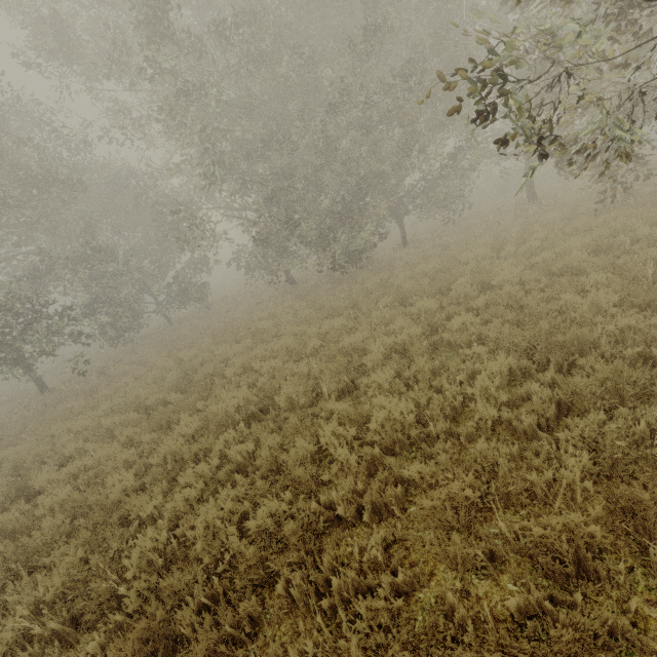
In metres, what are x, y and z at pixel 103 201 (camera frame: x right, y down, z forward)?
(-13.25, -7.45, 19.31)

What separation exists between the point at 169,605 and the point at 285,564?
3.66 ft

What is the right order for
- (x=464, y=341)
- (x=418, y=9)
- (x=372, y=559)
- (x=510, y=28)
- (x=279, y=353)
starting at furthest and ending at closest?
(x=510, y=28) > (x=418, y=9) > (x=279, y=353) > (x=464, y=341) > (x=372, y=559)

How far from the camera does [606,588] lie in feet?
8.34

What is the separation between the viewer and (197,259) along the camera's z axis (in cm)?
2280

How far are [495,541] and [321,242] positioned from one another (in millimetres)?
14089

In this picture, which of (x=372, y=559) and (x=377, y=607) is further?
(x=372, y=559)

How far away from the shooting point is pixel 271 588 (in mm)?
3551

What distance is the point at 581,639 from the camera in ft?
6.82

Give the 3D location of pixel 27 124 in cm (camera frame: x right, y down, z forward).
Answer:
(-1399, -946, 1525)

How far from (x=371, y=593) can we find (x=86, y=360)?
48.0 feet

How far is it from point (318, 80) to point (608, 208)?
12.0 m

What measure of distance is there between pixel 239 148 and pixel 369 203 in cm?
684

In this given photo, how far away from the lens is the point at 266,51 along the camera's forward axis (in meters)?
12.1

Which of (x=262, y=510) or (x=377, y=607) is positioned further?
(x=262, y=510)

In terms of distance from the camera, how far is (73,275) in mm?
15641

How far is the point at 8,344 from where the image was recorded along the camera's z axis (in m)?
12.3

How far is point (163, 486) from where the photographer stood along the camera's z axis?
19.1 ft

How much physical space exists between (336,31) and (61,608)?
730 inches

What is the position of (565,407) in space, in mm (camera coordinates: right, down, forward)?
(3039, 1009, 4219)

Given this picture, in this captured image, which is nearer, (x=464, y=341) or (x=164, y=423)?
(x=464, y=341)

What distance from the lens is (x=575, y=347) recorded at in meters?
4.68

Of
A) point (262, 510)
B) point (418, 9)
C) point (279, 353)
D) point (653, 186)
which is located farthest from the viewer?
point (418, 9)
